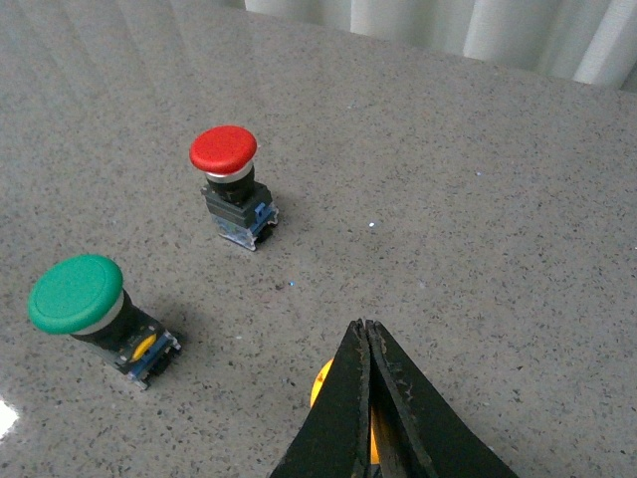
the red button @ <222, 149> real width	3.7 cm
